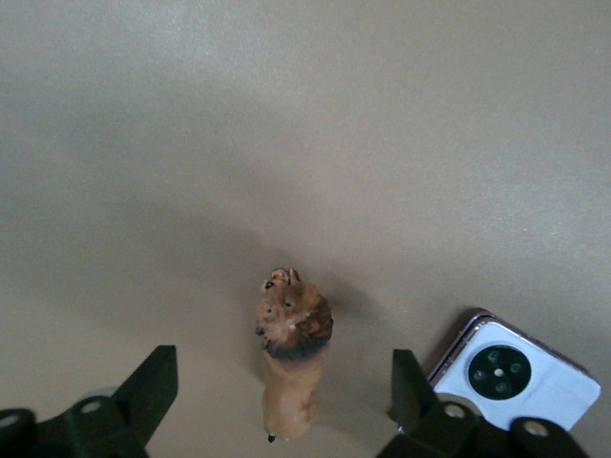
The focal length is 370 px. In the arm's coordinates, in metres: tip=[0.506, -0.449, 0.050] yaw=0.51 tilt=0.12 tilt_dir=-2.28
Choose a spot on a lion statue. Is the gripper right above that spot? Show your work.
Lion statue: pixel (290, 367)
Where the gripper would land: (285, 372)
Offset right in the picture ≈ 0.004 m
Offset up in the picture ≈ 0.005 m
Picture right, in the arm's axes = (cos(yaw), sin(yaw)) = (cos(0.51), sin(0.51)) = (0.873, 0.488)
Picture up, in the arm's axes = (-sin(yaw), cos(yaw)) = (-0.488, 0.873)
Move = offset right × picture right + offset up × picture up = 0.004 × (0.873, 0.488) + 0.005 × (-0.488, 0.873) = (0.001, 0.006) m
New position = tip + move = (0.506, -0.449) + (0.001, 0.006) = (0.507, -0.443) m
Length of the move = √(0.001² + 0.006²) = 0.006 m
Lined up (within 0.02 m)? 0.006 < 0.02, so yes
